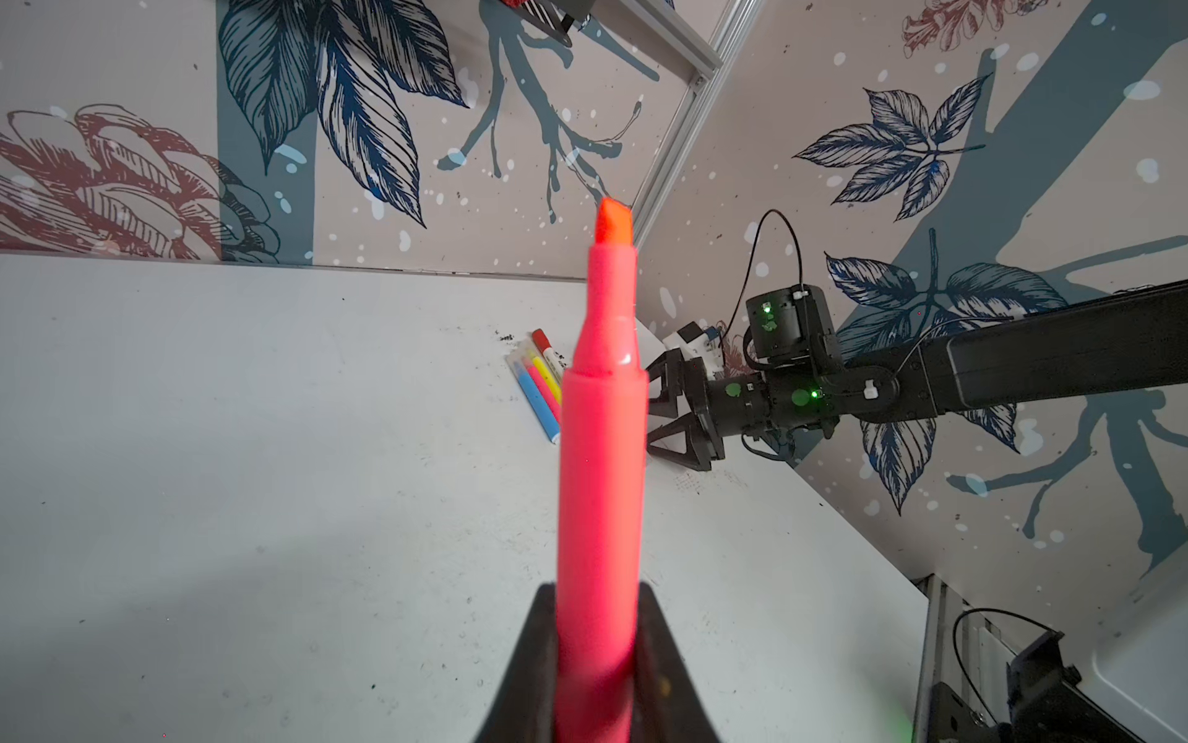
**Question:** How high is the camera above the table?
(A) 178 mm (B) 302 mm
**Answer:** B

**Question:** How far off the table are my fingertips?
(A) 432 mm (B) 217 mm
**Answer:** B

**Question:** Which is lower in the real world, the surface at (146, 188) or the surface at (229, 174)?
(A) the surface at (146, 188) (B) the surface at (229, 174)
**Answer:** A

